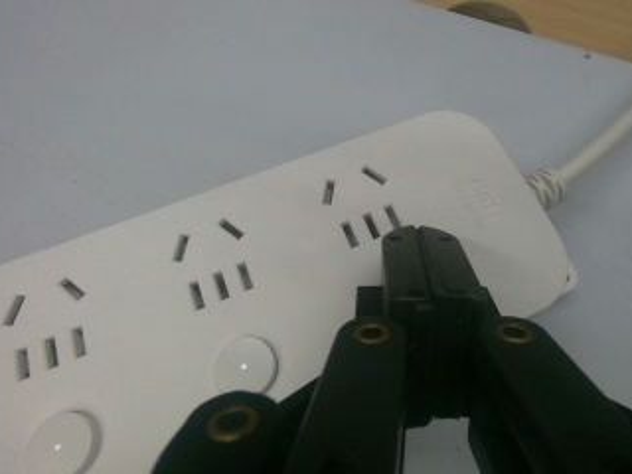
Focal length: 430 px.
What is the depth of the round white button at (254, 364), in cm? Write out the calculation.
True size ≈ 1.6 cm
Endpoints: (214, 364), (277, 364)
Apparent size = 277 − 214 = 63 px
Depth = focal length × true size / apparent size = 430 × 1.6 / 63 = 10.9 cm
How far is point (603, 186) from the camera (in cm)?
16.3
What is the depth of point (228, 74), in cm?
18.2
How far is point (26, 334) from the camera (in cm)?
10.9
